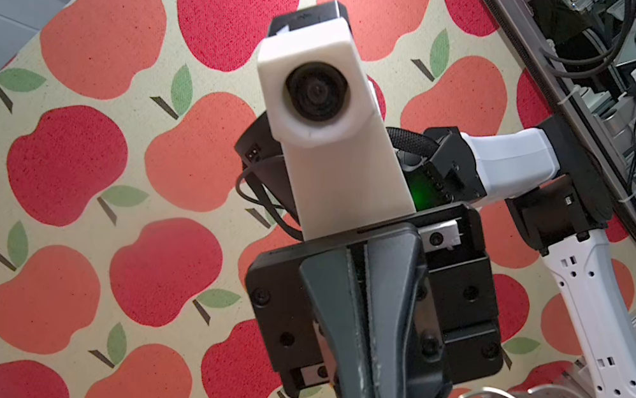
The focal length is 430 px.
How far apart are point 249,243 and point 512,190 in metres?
0.436

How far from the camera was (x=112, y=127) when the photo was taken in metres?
0.712

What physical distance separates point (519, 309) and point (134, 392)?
2.201 feet

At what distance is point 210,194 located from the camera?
0.710m

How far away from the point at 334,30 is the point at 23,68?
0.723m

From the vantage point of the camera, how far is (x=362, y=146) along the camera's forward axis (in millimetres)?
164

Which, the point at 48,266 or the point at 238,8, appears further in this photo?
the point at 48,266

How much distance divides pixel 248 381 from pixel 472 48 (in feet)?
2.083

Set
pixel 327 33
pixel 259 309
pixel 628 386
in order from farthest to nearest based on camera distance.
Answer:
pixel 628 386 > pixel 259 309 > pixel 327 33

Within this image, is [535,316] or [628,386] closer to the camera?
[628,386]

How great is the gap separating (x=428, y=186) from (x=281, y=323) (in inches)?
6.03

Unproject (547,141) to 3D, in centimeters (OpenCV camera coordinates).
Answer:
(25.3, -5.9, 44.1)

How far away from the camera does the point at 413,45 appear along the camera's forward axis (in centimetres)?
67.8

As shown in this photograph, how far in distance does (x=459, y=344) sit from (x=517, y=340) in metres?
0.640

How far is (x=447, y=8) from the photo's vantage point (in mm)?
671

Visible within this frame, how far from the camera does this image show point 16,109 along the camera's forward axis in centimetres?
72.1

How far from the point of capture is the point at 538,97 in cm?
67.1

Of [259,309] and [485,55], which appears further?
[485,55]

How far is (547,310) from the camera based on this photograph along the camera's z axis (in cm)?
69.5

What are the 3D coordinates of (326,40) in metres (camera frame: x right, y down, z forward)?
(0.004, -0.045, 0.136)

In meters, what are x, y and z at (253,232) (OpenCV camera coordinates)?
(-0.096, 0.053, 0.711)

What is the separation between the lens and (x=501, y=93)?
67.5 centimetres

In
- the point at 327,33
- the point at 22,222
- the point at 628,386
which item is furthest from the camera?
the point at 22,222
